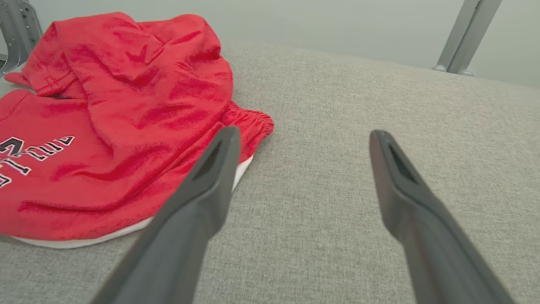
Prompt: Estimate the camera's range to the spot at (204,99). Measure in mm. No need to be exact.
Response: 243

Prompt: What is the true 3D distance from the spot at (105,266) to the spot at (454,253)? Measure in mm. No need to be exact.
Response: 185

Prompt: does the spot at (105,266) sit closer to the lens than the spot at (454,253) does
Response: No.

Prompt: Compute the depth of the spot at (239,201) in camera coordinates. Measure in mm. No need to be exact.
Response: 223

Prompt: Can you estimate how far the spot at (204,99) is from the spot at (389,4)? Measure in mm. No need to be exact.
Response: 550

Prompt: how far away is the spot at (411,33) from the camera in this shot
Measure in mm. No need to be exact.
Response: 655

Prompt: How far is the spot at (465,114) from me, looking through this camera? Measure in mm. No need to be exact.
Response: 318

